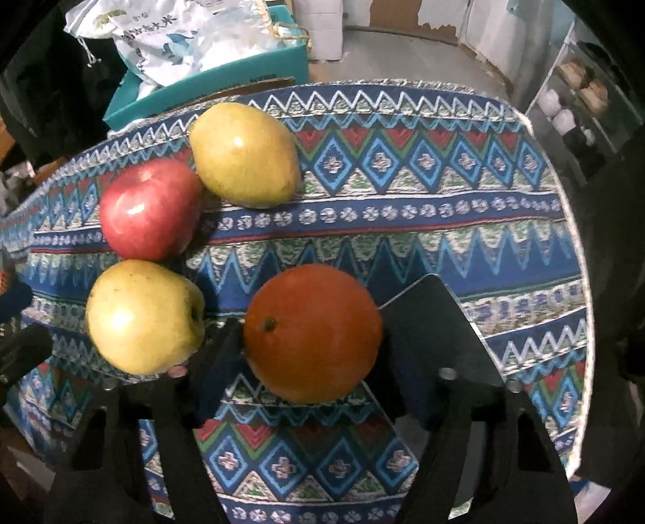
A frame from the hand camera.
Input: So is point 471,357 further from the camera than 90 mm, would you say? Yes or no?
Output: yes
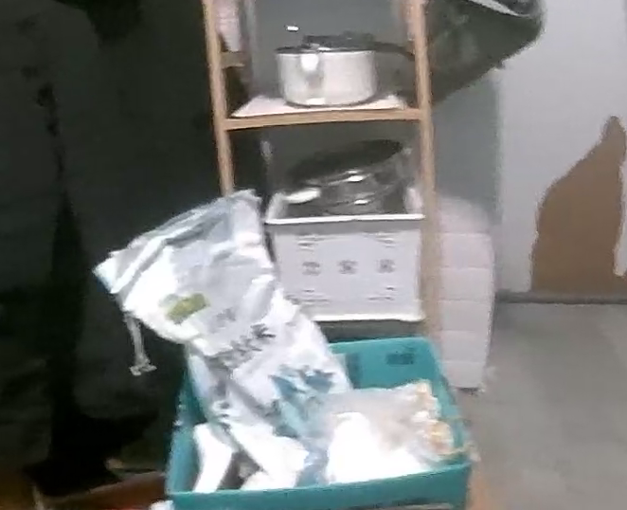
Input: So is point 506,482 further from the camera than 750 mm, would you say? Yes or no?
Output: yes
